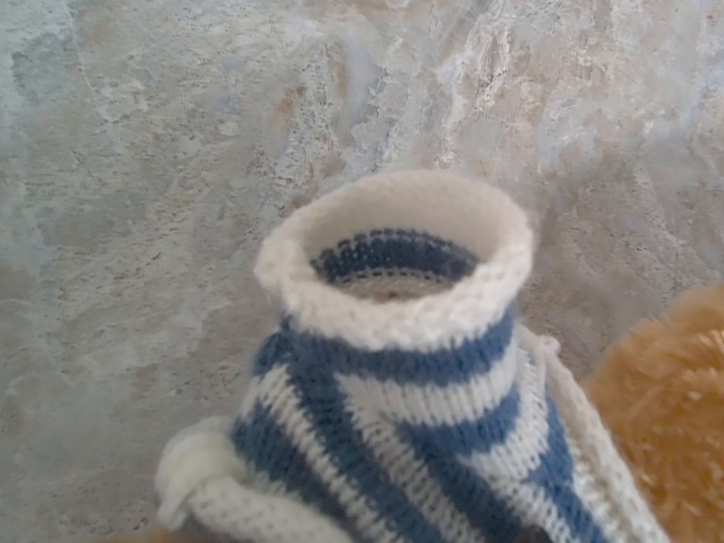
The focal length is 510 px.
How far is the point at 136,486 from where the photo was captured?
0.511ft

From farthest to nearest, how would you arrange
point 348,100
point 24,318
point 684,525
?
point 348,100 > point 24,318 > point 684,525

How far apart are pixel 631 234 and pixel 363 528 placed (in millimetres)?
159

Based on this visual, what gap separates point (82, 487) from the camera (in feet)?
0.505

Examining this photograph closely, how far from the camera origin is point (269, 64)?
176 millimetres

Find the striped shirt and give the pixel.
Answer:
(402,409)

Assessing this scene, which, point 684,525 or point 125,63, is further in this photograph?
point 125,63

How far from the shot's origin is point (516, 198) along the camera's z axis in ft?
0.603

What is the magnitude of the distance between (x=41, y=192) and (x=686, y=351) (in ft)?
0.588

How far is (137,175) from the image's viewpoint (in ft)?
0.544

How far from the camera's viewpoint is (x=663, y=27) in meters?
0.204

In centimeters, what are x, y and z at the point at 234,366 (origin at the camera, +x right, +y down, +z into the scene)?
(-3.8, 2.7, 16.3)

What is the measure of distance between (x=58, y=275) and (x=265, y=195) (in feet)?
0.200

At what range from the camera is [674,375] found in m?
0.109

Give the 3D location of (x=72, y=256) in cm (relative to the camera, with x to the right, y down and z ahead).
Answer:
(-8.2, -0.4, 16.1)

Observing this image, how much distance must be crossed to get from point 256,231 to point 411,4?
0.097m

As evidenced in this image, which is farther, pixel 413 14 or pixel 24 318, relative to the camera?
pixel 413 14

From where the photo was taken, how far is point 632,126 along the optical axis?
195 millimetres
